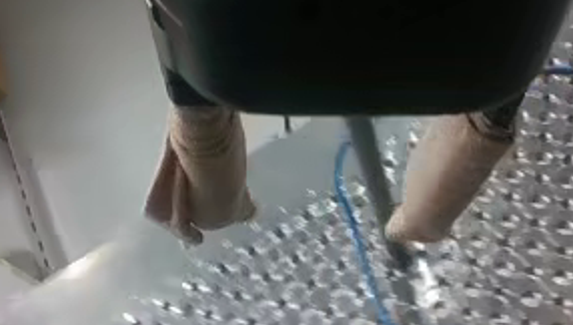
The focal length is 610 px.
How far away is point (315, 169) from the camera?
383 mm

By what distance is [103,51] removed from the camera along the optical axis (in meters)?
1.582

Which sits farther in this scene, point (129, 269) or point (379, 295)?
point (129, 269)

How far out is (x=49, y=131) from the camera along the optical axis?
1476mm

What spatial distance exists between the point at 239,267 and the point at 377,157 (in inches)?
5.38

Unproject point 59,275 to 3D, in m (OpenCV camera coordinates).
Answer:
(-0.146, 0.073, 0.392)

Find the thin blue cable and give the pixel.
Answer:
(365, 261)

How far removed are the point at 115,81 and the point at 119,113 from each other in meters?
0.107

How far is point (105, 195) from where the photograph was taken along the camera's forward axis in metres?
1.332

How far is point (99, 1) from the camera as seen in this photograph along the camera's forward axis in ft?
5.594

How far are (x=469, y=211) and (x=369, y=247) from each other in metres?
0.060

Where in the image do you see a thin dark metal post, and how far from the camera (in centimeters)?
[373,175], 27.0 centimeters

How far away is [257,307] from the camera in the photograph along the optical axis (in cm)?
34.4

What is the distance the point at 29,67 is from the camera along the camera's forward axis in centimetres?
162.3

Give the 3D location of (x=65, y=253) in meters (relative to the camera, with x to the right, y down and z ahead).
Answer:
(-0.463, 0.191, 1.280)

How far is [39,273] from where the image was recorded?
1.242 metres

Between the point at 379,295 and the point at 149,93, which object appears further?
the point at 149,93

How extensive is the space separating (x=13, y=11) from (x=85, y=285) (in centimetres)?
163.8

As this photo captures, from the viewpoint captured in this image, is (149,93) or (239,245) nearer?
(239,245)
